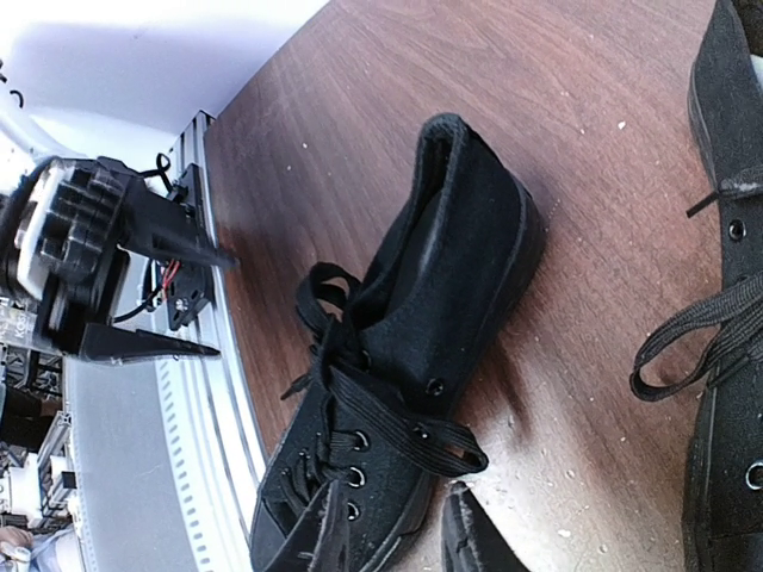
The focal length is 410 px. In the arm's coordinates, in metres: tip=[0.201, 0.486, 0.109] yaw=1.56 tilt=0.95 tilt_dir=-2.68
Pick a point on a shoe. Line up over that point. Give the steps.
Shoe: at (457, 259)
Spot straight below the gripper: (506, 469)
Gap right in the picture ≈ 0.007 m (measured parallel to the ground, though from here the point appears left of the landing spot)
Gap up in the picture ≈ 0.079 m
Picture right, in the arm's axes = (cos(yaw), sin(yaw)) = (cos(1.56), sin(1.56)) = (0.011, 1.000)
Picture up, in the arm's axes = (-sin(yaw), cos(yaw)) = (-1.000, 0.011)
Move = gap right · picture right + gap up · picture up = 0.007 · (0.011, 1.000) + 0.079 · (-1.000, 0.011) = (-0.079, 0.008) m
Target = tip + move = (0.201, 0.486) + (-0.079, 0.008) = (0.122, 0.494) m
Length of the move = √((-0.079)² + 0.008²) = 0.079 m
Already lined up (within 0.02 m)? 0.079 ≥ 0.02, so no
